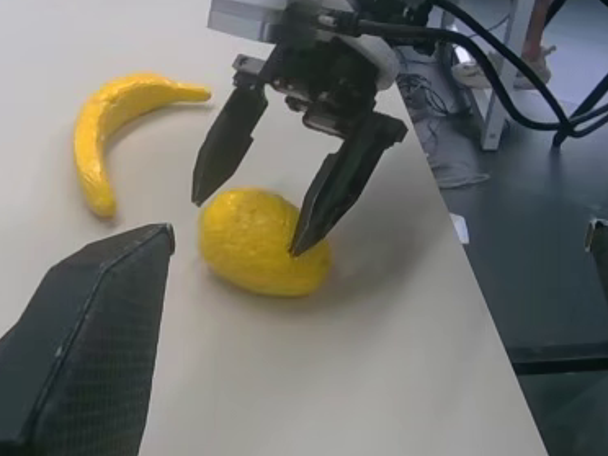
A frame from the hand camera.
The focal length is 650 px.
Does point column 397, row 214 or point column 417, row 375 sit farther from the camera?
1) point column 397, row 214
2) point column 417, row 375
1
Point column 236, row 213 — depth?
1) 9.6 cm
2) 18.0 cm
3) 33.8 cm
3
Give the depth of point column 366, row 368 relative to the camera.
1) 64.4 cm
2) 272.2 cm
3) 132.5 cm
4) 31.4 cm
4
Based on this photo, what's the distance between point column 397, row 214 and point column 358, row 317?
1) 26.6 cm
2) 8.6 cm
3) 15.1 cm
2
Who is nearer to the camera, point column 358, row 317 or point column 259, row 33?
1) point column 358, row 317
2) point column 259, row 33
2
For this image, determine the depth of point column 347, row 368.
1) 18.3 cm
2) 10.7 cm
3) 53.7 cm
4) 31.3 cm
4
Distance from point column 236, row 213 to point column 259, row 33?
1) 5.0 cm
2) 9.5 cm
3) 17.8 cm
2
